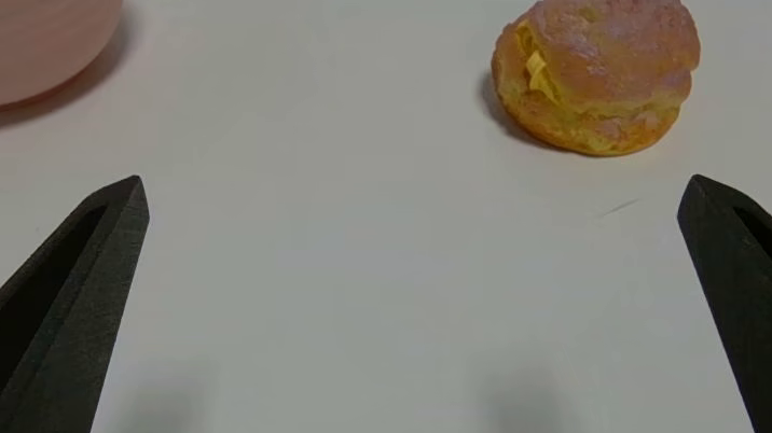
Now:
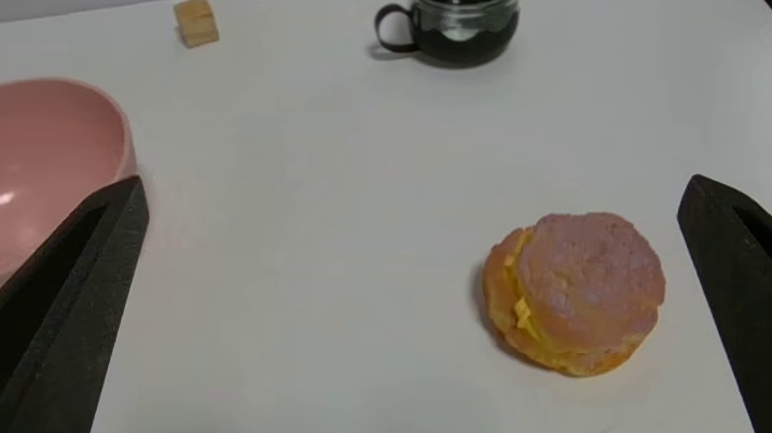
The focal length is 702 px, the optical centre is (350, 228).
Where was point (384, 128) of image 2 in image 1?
out of view
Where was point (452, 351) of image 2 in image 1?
[456, 139]
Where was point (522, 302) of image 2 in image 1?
[535, 55]
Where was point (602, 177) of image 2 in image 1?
hidden
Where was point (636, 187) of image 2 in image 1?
hidden
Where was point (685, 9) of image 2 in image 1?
out of view
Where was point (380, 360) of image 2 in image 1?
[374, 147]
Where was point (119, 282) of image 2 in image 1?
on the gripper
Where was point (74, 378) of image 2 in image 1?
on the gripper
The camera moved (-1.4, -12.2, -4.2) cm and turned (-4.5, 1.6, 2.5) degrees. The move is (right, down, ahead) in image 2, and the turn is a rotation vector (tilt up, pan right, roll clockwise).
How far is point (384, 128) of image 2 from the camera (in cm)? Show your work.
In image 1: out of view, so can't triangulate
Estimated depth: about 45.0 cm
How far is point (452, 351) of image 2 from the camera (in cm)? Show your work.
In image 1: (456, 139)
Lens distortion: small
With the camera's turn undone = (456, 139) rotated by (4.5, -1.6, -2.5) degrees = (432, 79)
Parallax in y = 79 - 351 = -272 px
Pixels from centre = 79 - 228 = -149 px
Depth = (focal length * move down - pixels from centre * move ahead) / parallax = (702 * (-12.2) - (-149) * (-4.2)) / (-272) = (-8564.4 - 625.8) / (-272) = -9190.2 / (-272) = 33.8 cm
